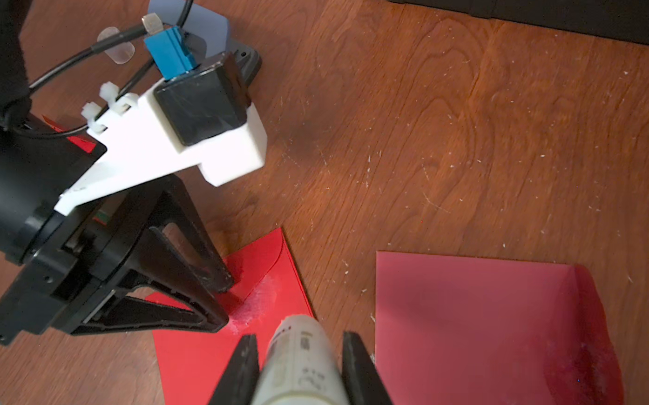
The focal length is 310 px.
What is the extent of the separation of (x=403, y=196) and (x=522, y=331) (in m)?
0.10

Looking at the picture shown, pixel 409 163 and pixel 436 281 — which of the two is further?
pixel 409 163

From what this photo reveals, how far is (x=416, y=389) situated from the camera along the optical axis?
0.614ft

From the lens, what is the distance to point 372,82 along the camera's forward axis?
0.25 m

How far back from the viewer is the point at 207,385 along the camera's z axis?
7.95 inches

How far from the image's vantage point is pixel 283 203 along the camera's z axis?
0.757 feet

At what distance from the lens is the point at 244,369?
72 millimetres

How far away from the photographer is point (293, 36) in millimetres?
280

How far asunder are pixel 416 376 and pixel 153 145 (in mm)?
178

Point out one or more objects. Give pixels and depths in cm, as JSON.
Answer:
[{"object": "punch", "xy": [205, 23], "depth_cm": 23.5}, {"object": "glue stick", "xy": [303, 384], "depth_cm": 6.5}, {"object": "envelope", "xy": [205, 366], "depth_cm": 20.5}]

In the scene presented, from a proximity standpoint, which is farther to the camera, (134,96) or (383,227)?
(383,227)

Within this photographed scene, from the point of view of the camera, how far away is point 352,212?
222 mm

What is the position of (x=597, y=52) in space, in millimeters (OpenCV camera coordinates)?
(191, -100, 227)

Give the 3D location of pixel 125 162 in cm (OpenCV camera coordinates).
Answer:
(-8.2, -1.6, 12.3)

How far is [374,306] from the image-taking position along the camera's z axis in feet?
0.66

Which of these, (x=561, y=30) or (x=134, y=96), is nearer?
(x=134, y=96)

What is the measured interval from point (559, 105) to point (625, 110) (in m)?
0.04

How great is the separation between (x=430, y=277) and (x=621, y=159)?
0.14 metres
